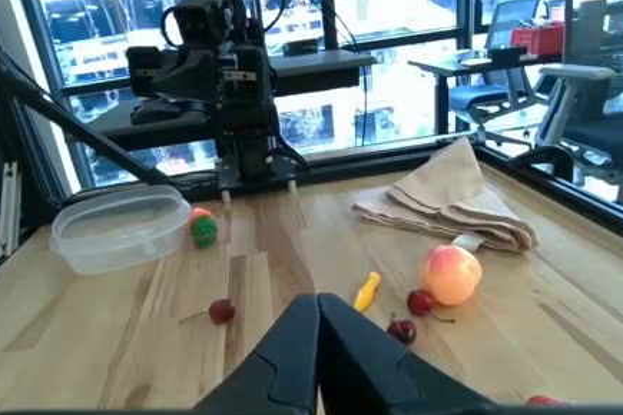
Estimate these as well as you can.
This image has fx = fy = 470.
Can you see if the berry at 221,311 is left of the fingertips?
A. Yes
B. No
A.
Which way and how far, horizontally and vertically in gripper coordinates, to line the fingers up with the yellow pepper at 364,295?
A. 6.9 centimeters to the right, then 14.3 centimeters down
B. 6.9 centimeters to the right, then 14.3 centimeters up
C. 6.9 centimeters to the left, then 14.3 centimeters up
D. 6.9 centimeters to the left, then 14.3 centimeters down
A.
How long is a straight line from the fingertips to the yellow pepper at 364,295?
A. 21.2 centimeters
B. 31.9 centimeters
B.
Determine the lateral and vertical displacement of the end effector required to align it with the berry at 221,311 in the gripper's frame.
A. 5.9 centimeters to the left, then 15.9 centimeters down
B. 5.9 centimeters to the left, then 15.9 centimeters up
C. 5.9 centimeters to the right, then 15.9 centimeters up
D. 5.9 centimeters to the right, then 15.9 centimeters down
A.
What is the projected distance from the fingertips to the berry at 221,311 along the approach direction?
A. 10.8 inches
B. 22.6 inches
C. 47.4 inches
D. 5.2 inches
A.
